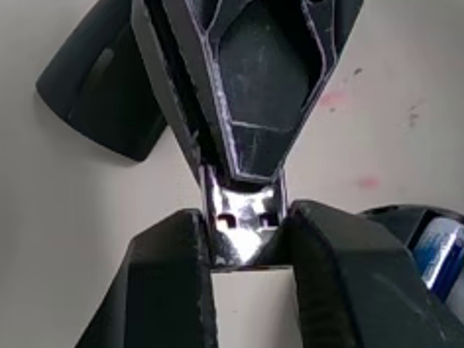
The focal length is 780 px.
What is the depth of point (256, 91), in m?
0.099
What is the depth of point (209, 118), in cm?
10.0
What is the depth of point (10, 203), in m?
0.250
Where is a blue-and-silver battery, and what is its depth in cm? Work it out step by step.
Pixel: (443, 246)
Edge pixels: (418, 244), (463, 267)
Apparent span = sqrt((463 - 418)**2 + (267 - 244)**2) = 51 px
Real span ~ 1.2 cm
Depth = focal length * real span / apparent span = 780 * 1.2 / 51 = 18.4 cm
